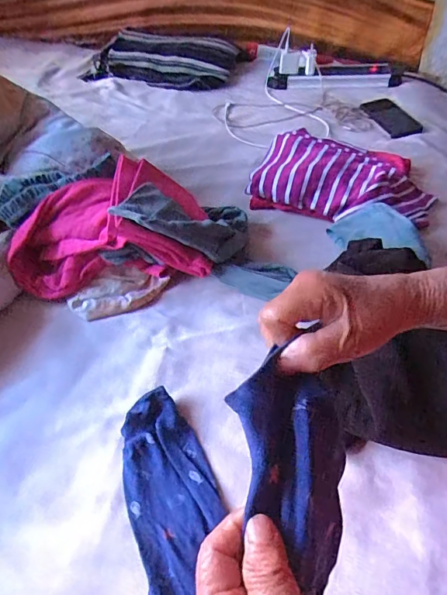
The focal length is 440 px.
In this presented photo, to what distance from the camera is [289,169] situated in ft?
2.559

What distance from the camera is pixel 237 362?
0.572 meters

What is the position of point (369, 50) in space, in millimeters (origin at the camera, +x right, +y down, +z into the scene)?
(410, -697, 1227)

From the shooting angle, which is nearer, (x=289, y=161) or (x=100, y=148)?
(x=100, y=148)

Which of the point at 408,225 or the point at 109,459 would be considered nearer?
the point at 109,459

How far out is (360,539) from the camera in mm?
420

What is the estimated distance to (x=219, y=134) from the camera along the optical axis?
1004mm

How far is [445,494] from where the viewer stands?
44.6 cm

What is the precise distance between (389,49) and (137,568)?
4.460 ft

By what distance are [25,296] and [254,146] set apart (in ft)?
1.894

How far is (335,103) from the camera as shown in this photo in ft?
3.519

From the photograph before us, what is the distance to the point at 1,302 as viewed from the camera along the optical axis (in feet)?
2.030

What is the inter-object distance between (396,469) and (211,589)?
31.8 centimetres

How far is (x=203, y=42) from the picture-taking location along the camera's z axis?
1.188 m

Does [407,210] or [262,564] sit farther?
[407,210]

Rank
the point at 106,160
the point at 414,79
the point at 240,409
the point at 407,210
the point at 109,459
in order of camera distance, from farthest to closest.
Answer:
the point at 414,79 > the point at 407,210 > the point at 106,160 > the point at 109,459 > the point at 240,409

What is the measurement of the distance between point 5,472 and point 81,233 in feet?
1.092

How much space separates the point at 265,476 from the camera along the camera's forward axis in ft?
0.792

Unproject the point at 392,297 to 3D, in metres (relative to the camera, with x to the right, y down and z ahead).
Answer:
(0.109, 0.000, 0.280)

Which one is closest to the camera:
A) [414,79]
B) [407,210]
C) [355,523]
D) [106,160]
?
[355,523]

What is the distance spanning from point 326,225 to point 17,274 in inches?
19.72

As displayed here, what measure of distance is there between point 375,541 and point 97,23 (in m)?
1.615

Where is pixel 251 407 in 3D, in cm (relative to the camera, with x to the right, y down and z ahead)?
(1.7, 6.5, 25.6)
